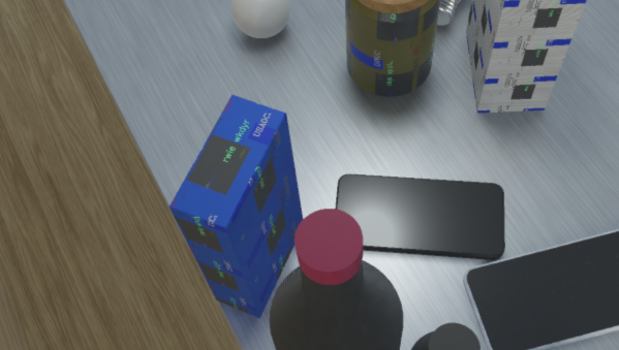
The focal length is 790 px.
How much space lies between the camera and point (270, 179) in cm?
53.2

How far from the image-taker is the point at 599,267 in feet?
2.09

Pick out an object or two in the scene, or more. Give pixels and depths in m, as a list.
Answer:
- box (242, 204): 0.494 m

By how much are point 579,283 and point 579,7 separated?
0.22 meters

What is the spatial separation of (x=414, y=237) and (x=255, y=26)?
0.25m

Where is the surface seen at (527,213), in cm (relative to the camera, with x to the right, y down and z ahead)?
(18.4, 3.2, 67.1)

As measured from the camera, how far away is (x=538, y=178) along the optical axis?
26.99 inches

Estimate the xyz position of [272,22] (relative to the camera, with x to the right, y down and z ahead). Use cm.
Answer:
(-3.5, -14.2, 73.3)

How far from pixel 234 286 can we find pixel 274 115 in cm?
14.7

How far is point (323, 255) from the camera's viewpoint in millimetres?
342

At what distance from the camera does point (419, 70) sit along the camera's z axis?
70.2 cm

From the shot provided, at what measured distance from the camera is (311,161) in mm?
706

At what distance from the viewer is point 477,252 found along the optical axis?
649 mm

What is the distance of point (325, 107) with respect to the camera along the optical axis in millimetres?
731

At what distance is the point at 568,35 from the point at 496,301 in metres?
0.22
